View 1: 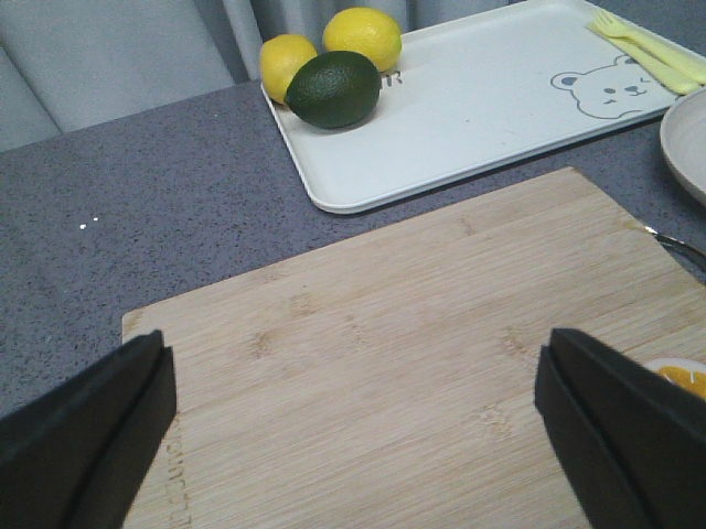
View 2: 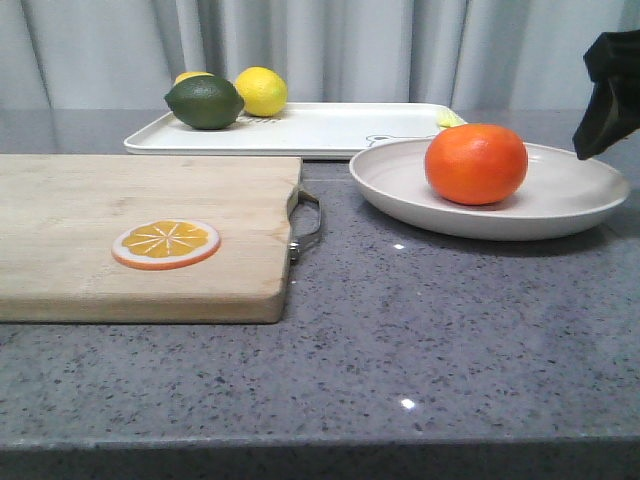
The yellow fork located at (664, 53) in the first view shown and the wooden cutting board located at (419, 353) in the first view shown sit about 0.403 m from each other.
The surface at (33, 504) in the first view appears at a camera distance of 0.070 m.
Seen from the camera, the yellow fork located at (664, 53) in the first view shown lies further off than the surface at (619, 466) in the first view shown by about 0.420 m.
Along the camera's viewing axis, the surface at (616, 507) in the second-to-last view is 0.089 m out.
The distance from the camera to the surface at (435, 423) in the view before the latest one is 0.267 m.
